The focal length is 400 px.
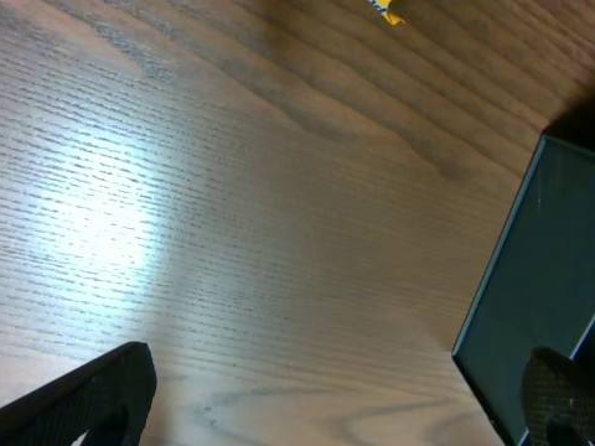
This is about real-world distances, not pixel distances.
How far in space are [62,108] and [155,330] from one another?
135 mm

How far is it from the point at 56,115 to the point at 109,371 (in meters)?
0.15

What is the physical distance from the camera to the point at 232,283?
0.807ft

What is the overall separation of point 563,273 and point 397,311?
0.358ft

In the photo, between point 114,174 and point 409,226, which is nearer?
point 114,174

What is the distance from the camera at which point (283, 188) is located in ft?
0.73

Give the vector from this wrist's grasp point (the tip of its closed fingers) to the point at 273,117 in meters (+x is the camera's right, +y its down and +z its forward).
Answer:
(-0.020, -0.087, 0.107)

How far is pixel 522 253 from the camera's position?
0.24m

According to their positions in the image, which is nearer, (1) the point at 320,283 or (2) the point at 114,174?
(2) the point at 114,174

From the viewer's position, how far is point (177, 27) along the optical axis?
17.9 cm

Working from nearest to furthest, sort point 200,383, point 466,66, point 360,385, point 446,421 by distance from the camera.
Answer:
1. point 466,66
2. point 200,383
3. point 360,385
4. point 446,421

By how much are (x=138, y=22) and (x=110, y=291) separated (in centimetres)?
14.3

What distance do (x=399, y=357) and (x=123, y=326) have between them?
0.19 m

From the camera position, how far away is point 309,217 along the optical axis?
0.760 feet

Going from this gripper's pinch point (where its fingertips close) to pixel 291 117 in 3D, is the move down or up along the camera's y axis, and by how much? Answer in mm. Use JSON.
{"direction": "up", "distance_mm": 87}

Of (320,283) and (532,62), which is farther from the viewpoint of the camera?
(320,283)

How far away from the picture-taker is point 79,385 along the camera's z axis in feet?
0.24

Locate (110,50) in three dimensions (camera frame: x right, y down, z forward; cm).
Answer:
(-8.0, -7.4, 18.0)

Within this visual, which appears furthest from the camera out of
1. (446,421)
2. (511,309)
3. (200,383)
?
(446,421)

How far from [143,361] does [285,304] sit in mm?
166

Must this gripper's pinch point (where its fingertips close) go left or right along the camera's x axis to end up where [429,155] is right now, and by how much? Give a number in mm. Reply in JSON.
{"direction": "right", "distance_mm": 67}

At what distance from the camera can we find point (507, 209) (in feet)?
0.82

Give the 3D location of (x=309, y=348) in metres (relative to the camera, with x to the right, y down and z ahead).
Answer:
(0.009, 0.088, 0.280)

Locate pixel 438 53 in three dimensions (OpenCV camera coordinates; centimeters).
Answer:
(7.1, -8.6, 19.7)

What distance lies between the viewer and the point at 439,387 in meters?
0.32

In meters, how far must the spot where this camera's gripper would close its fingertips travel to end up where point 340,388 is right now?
0.23

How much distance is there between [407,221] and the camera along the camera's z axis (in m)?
0.24
